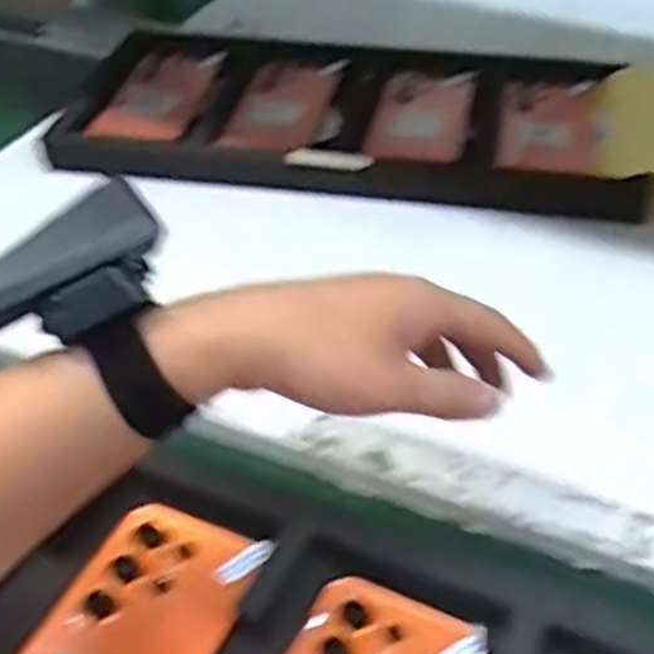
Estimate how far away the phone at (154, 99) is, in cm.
79.0
